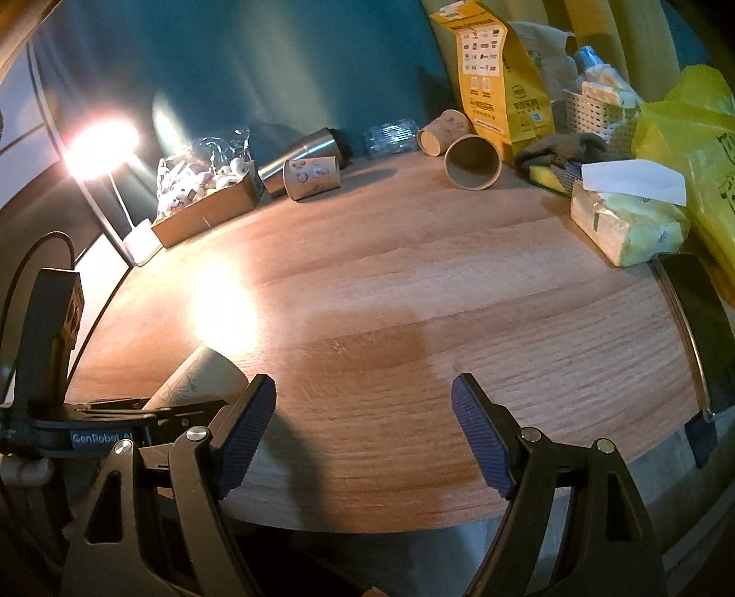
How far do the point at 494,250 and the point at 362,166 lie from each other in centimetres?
33.8

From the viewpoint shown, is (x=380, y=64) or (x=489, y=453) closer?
(x=489, y=453)

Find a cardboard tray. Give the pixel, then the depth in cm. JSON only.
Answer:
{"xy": [206, 206], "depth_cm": 46.8}

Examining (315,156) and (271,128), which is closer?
(315,156)

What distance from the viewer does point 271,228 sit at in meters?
0.410

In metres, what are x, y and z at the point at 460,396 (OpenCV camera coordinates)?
(0.038, 0.038, 0.105)

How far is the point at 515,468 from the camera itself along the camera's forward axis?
0.201 ft

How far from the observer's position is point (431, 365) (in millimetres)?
189

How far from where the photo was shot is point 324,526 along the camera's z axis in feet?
0.430

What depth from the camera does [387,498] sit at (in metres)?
0.136

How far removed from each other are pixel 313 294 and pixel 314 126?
418 mm

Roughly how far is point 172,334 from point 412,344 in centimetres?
29.5

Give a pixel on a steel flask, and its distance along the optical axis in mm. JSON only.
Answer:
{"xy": [302, 152], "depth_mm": 447}

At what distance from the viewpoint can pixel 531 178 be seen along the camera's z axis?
293 mm

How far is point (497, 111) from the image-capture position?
0.975 feet

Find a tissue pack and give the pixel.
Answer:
[630,220]

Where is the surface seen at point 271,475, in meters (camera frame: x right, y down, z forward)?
(-0.064, 0.120, 0.161)

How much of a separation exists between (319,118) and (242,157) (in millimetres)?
178

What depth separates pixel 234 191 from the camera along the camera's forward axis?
0.458m

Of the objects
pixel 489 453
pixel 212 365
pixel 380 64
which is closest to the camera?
pixel 489 453

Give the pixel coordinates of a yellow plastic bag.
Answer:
(689,152)
